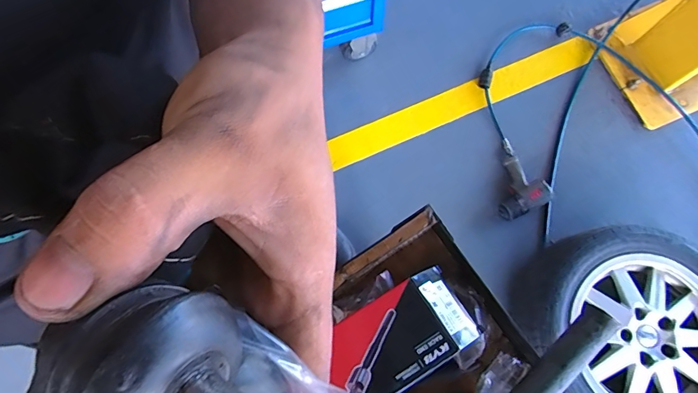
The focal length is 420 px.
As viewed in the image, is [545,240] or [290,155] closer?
[290,155]

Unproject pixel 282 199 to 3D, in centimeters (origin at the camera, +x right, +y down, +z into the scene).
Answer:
(-2.0, 0.1, 12.9)

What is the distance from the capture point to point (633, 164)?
1259mm

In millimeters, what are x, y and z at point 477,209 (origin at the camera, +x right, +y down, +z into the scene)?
(393, 40, 1280)

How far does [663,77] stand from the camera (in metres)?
1.235

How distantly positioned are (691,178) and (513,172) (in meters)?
0.500

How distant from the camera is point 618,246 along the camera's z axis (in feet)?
3.403

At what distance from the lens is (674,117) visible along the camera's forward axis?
48.78 inches

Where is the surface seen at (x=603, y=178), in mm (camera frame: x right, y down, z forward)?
(774, -56, 1278)

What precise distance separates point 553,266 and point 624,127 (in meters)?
0.561

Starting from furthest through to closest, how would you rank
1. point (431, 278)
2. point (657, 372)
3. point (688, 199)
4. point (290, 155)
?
point (688, 199) → point (657, 372) → point (431, 278) → point (290, 155)

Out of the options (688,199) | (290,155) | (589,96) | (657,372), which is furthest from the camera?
(589,96)

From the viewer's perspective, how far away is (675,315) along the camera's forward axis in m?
1.038

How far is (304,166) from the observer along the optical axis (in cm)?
13.4

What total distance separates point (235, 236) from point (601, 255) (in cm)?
112.2

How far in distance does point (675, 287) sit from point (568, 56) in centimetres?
76.3

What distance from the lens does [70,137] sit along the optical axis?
0.143 metres

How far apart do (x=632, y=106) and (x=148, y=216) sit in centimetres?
155.4

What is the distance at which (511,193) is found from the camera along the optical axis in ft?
4.125

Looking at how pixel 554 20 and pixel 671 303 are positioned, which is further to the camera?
pixel 554 20

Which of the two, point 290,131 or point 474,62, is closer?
point 290,131

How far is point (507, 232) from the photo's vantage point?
1217 millimetres

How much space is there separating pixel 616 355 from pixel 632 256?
0.243 metres
